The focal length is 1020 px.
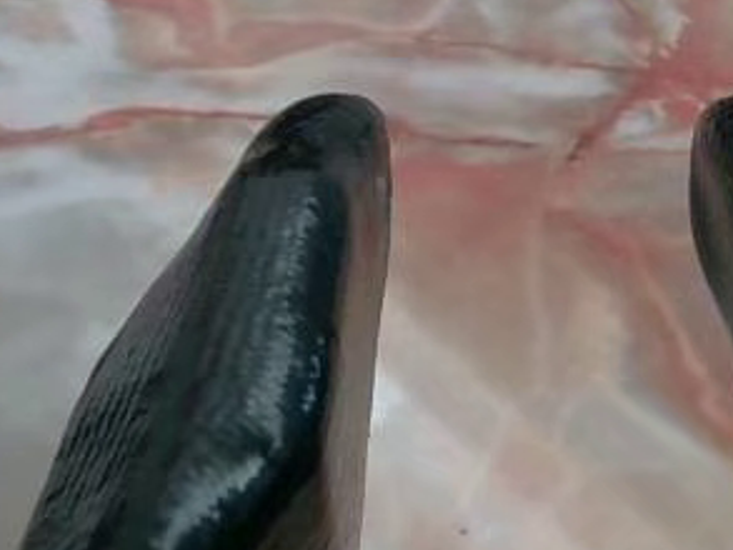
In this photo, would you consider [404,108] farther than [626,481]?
Yes

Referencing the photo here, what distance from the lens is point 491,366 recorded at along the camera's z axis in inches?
7.79

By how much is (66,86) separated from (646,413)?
0.159 meters

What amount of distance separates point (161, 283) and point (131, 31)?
0.225 m

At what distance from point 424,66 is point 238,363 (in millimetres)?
234

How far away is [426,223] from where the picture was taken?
0.229m

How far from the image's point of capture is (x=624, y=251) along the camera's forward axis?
23.1 centimetres

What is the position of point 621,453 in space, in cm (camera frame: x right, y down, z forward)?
(4.6, 3.2, 18.6)

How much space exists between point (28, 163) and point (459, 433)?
0.377ft

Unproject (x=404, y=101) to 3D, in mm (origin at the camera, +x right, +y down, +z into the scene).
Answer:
(10, -47, 269)

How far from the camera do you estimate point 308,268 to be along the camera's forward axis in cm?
6.6

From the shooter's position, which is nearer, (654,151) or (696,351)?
(696,351)

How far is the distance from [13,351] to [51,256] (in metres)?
0.027

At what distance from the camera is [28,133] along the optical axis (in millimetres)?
237

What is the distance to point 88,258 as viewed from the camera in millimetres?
208

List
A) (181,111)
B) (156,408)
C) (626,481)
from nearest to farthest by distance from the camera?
(156,408) < (626,481) < (181,111)

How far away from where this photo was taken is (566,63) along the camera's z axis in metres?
0.297

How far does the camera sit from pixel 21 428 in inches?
6.85

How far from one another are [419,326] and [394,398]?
20mm

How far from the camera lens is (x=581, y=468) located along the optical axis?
18.2 centimetres

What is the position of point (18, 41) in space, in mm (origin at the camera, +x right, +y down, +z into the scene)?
(-92, -62, 268)

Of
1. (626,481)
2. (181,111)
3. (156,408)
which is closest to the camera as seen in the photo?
(156,408)

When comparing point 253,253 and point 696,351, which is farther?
point 696,351
